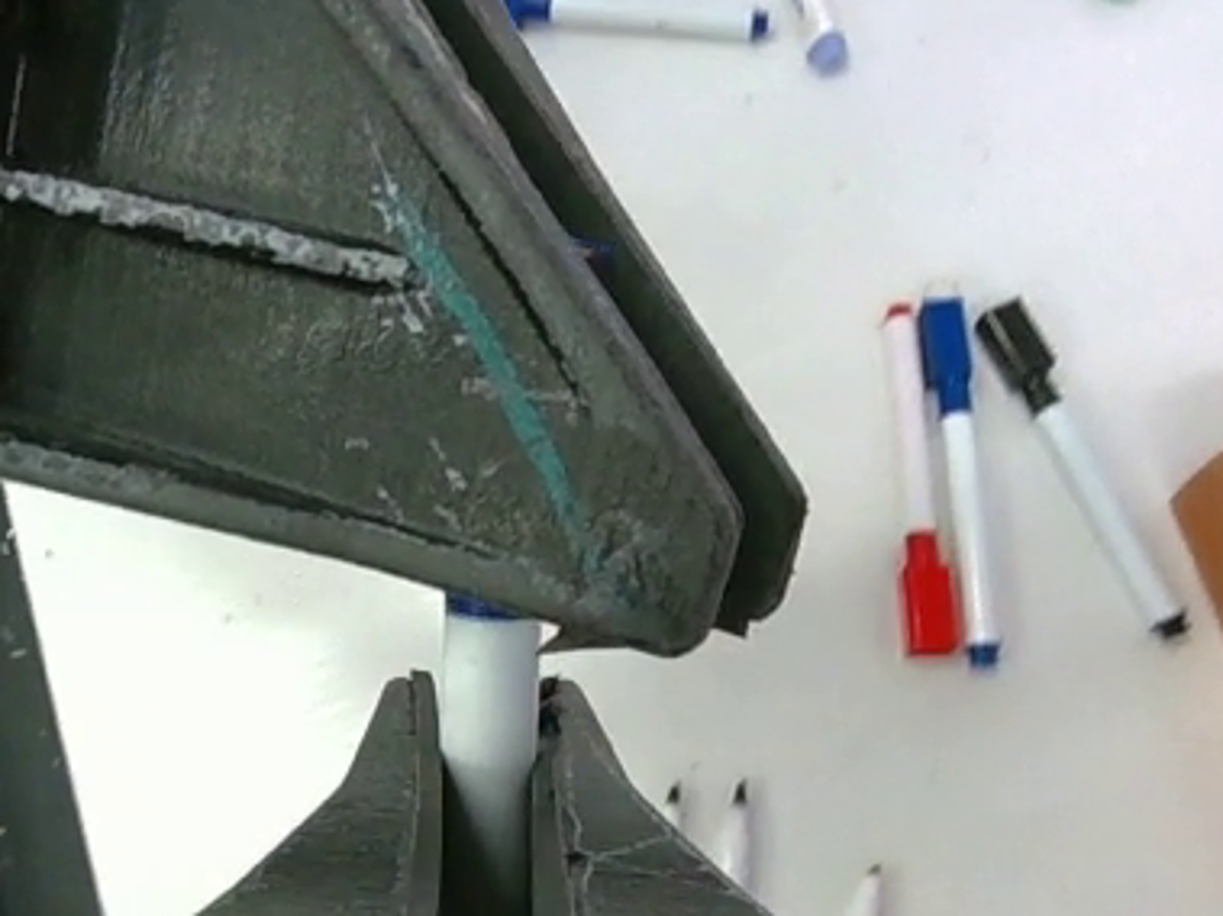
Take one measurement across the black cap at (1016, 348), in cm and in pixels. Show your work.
Actual size ~ 3.2 cm
Endpoints: (992, 307), (1050, 404)
Size in pixels = sqrt((1050 - 992)**2 + (404 - 307)**2) = 113 px
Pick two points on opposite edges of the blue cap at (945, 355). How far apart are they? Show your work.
Actual size ~ 3.4 cm
Endpoints: (945, 298), (945, 414)
Size in pixels = 414 - 298 = 116 px
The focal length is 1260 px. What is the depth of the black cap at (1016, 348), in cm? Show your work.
Depth = focal length * actual size / size in pixels = 1260 * 3.2 / 113 = 35.7 cm
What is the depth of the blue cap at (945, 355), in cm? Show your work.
Depth = focal length * actual size / size in pixels = 1260 * 3.4 / 116 = 36.9 cm
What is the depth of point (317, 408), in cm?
10.1
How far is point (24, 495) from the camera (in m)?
0.399
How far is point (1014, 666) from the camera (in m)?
0.342
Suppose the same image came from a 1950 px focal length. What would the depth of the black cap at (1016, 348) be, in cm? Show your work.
Depth = focal length * actual size / size in pixels = 1950 * 3.2 / 113 = 55.2 cm
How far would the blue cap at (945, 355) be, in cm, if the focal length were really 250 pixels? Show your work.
Depth = focal length * actual size / size in pixels = 250 * 3.4 / 116 = 7.3 cm
